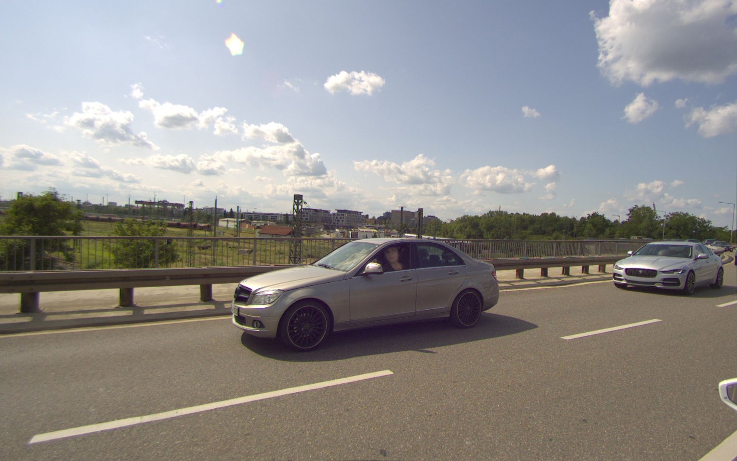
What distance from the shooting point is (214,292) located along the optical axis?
25.9ft

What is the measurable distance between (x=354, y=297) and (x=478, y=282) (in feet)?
7.78

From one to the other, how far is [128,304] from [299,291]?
3.91 m

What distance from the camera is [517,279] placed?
11.4 m

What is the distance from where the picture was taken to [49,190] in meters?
33.2

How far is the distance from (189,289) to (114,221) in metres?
16.8

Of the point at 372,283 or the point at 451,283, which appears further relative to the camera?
the point at 451,283

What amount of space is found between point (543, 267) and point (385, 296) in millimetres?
9387

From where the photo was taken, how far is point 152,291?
7836mm

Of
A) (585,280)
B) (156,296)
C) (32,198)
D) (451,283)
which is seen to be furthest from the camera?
(32,198)

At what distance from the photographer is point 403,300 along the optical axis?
5.43m

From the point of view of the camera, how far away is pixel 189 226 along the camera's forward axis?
62171 millimetres

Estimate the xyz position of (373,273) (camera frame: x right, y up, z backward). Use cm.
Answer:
(3, -54, -534)

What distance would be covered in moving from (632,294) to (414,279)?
23.8ft

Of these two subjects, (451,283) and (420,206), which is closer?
(451,283)

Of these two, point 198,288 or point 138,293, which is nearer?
point 138,293

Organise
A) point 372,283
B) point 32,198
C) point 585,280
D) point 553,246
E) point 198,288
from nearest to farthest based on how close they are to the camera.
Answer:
point 372,283
point 198,288
point 585,280
point 553,246
point 32,198

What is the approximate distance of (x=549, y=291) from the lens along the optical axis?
10074 mm

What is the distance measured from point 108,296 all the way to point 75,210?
33503 mm

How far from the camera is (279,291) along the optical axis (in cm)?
508

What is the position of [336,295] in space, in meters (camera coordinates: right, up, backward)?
(-0.48, -0.81, -5.11)

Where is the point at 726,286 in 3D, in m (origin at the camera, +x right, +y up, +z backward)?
(10.69, -1.55, -11.37)

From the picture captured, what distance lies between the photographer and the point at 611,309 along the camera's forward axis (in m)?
7.70
